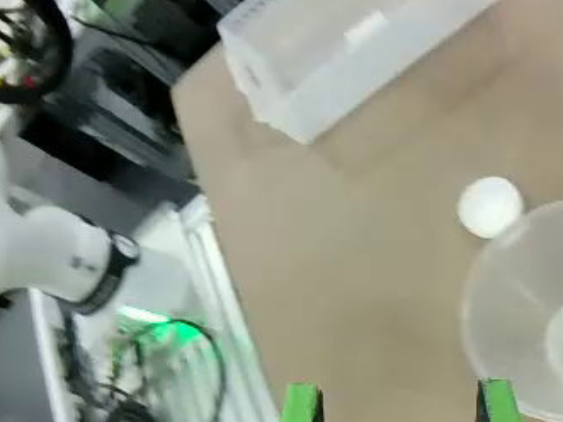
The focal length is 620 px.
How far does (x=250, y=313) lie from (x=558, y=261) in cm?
40.7

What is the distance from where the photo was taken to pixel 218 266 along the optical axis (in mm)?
896

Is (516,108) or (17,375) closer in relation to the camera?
(516,108)

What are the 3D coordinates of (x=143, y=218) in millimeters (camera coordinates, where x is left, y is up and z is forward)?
(590, -27, 2600)

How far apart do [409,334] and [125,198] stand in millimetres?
2320

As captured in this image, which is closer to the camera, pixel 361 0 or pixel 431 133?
pixel 431 133

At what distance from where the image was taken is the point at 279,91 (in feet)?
2.320

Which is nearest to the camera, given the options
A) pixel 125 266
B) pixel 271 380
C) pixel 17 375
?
pixel 271 380

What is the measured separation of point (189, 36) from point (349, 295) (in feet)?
5.476

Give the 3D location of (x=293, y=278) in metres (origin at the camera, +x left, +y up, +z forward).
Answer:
(-0.011, -0.067, 0.614)

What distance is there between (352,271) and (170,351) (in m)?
0.406

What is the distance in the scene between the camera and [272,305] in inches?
24.19

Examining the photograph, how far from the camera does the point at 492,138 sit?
539 millimetres

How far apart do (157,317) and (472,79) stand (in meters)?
0.539

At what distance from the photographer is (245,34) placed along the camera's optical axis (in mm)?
771

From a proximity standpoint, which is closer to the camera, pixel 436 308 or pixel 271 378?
pixel 436 308

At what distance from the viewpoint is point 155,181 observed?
2.578m

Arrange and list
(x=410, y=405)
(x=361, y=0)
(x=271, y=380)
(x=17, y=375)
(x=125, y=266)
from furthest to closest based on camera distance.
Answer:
(x=17, y=375) → (x=125, y=266) → (x=361, y=0) → (x=271, y=380) → (x=410, y=405)

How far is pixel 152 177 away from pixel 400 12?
6.965 ft

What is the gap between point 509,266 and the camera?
0.262 metres

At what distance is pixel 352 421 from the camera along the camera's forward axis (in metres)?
0.507

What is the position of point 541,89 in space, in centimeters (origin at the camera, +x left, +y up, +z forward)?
(-23.7, 11.7, 52.9)

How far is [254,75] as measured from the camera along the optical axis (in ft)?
2.331
